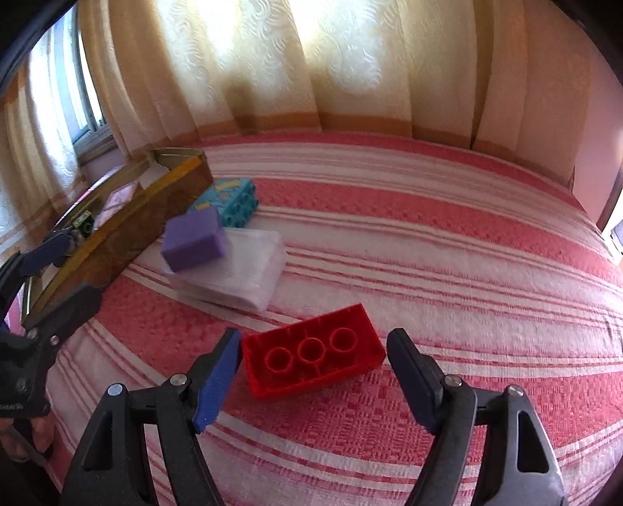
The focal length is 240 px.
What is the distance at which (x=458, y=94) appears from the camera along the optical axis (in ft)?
0.774

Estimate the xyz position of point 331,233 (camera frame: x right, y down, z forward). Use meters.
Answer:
(0.014, -0.028, 0.189)

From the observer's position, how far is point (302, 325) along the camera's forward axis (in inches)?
4.39

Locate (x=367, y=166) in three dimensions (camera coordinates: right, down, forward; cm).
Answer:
(6.4, -12.3, 26.5)

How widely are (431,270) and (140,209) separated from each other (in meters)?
0.258

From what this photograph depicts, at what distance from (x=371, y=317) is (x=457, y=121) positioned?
350 millimetres

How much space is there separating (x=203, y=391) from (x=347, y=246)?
5.53 inches

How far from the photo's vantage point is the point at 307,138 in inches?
13.49

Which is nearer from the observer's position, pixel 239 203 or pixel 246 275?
pixel 246 275

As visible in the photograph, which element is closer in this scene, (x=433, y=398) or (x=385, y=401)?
(x=433, y=398)

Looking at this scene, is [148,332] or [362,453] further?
[148,332]

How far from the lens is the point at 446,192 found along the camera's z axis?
222 mm

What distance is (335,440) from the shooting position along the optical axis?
9.5 cm

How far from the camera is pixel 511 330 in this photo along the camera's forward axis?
0.384 ft

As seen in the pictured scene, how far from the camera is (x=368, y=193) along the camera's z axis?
0.224m

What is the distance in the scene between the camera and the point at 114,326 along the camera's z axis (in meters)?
0.143

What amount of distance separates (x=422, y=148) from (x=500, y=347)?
30.0cm

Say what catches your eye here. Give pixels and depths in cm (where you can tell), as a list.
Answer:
- clear plastic case (241, 268)
- red brick (313, 354): 10.9 cm
- purple block (193, 239): 12.9 cm
- teal patterned cube (230, 202): 17.9 cm
